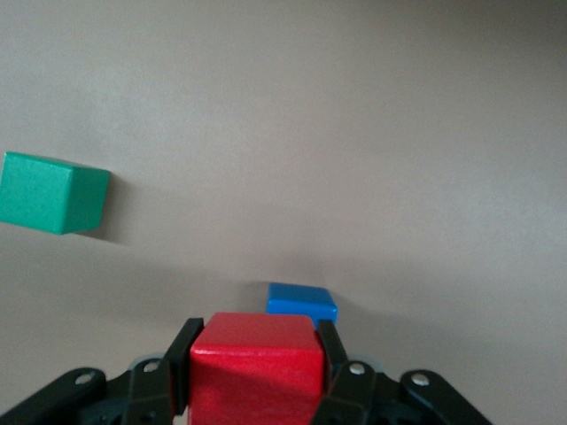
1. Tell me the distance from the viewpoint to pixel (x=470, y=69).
Pixel (x=470, y=69) sits about 28.1cm away.
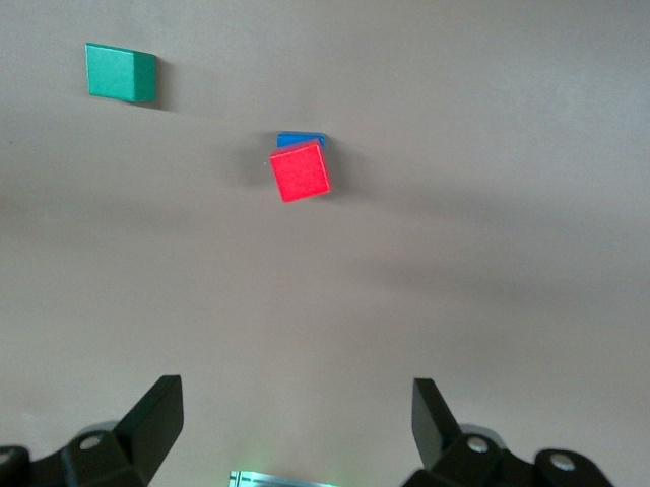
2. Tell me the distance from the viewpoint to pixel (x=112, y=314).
Pixel (x=112, y=314) sits about 55.4cm away.
